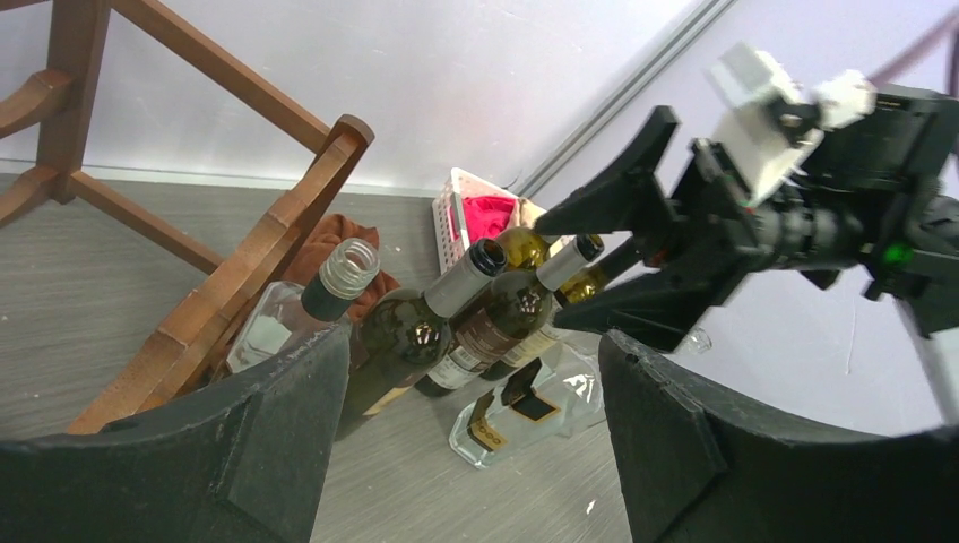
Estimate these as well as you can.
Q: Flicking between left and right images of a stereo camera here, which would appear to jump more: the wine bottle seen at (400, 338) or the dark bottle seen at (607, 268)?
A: the wine bottle
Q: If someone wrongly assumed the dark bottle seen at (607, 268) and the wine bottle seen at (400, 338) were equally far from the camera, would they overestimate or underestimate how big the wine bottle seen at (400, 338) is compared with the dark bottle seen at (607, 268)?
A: overestimate
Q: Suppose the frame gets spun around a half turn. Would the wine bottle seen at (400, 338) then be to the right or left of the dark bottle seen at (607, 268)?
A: right
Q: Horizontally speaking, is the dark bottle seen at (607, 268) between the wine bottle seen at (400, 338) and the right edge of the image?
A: yes
